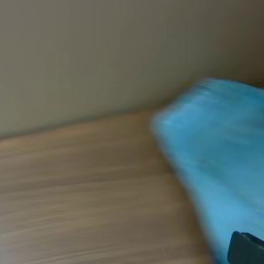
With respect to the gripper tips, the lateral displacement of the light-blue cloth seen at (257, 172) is 7.7 in to the right.
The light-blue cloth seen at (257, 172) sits 13.7 in from the camera.
